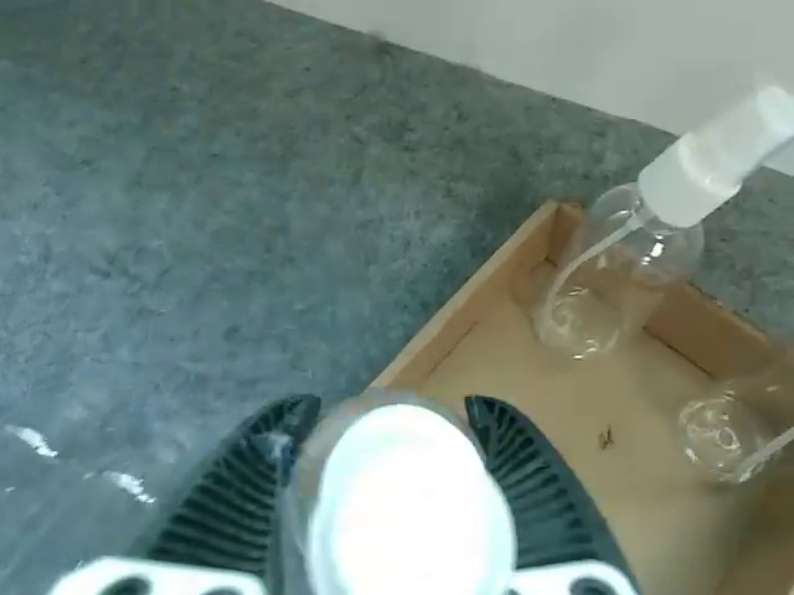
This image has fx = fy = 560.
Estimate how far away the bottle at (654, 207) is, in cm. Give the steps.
True size ≈ 3.3 cm
Endpoints: (629, 183), (701, 252)
Size in the image = √((701 - 629)² + (252 - 183)²) = 100 px
Distance from the camera = focal length × true size / size in the image = 560 × 3.3 / 100 = 18.5 cm
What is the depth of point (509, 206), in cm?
29.6
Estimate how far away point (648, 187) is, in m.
0.163
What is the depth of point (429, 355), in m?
0.232
